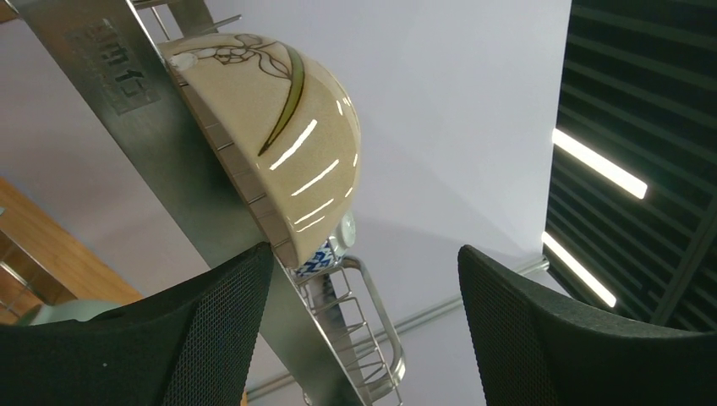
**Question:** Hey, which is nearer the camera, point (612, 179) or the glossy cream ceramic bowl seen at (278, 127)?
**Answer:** It's the glossy cream ceramic bowl seen at (278, 127).

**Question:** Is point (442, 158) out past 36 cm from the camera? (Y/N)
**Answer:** Y

